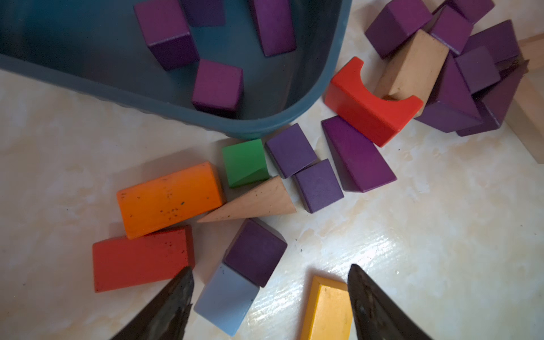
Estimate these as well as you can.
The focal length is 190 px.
Query: I'm trying to aim at the light-blue block at (225, 297) — tell me the sideways and up/down shift. Use m.
Result: You'd go 0.026 m to the left and 0.031 m down.
Query: Tell the distance of the fingers tips to the purple brick at (254, 252). Use m.
Result: Estimated at 0.027 m.
Query: For this image, determine the depth of the light-blue block at (225, 297). Use m.
Result: I'd say 0.116 m.
